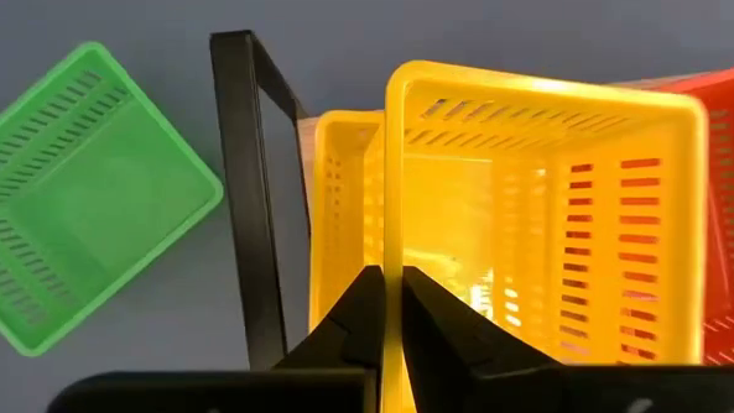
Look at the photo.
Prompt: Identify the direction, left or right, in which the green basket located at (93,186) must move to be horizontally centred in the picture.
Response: right

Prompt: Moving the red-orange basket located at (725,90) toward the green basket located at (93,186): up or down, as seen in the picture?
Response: down

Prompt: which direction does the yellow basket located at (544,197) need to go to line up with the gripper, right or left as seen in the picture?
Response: left

